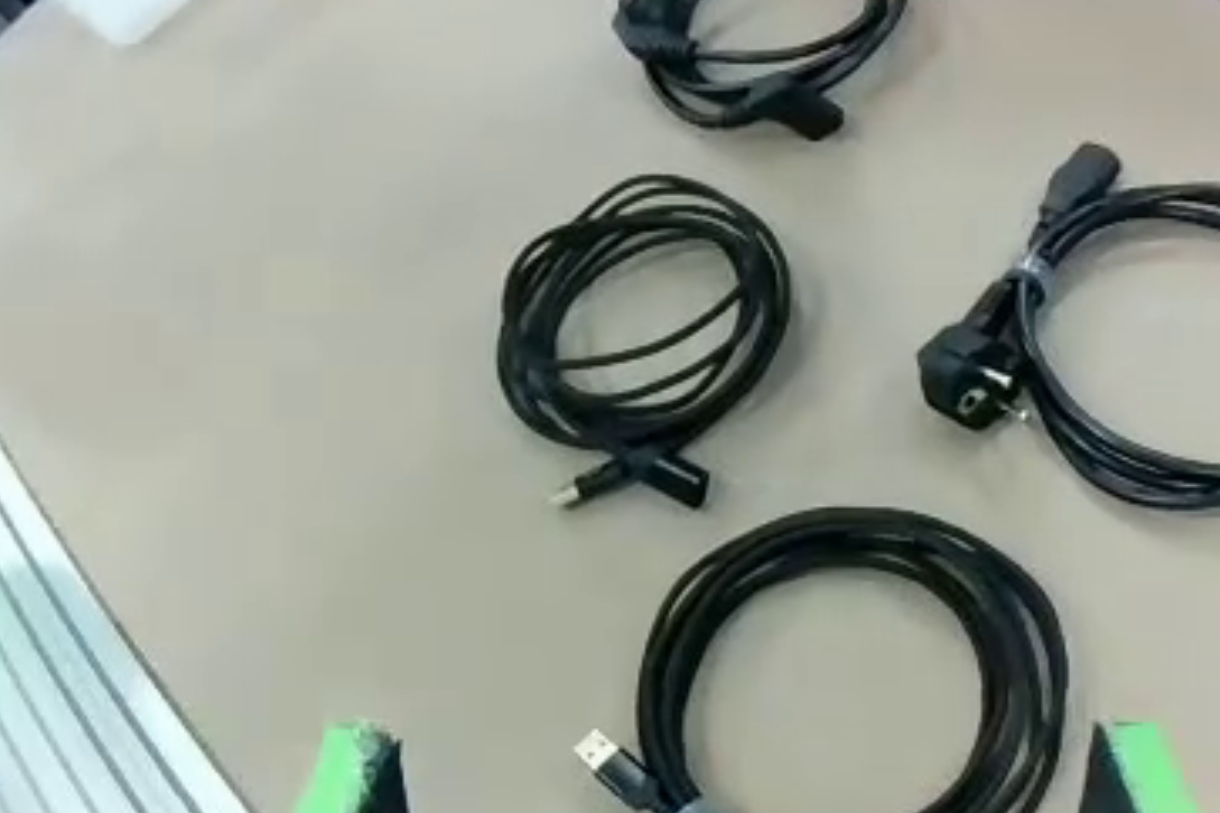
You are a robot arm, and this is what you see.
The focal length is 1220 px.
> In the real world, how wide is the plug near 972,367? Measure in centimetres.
4
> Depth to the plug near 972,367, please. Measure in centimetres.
47
